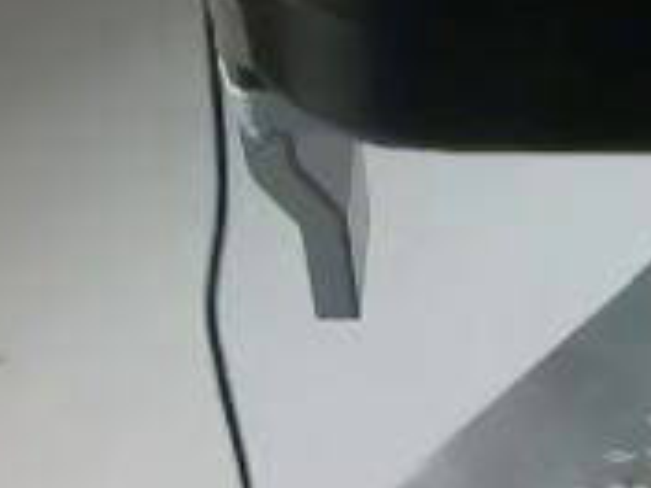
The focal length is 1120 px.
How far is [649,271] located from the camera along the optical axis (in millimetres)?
425

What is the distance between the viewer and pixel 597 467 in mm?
372

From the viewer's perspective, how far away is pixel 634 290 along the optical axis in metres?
0.420

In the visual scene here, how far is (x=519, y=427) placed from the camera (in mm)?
390

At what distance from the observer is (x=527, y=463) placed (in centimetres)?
37.9

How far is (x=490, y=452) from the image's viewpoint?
385 mm
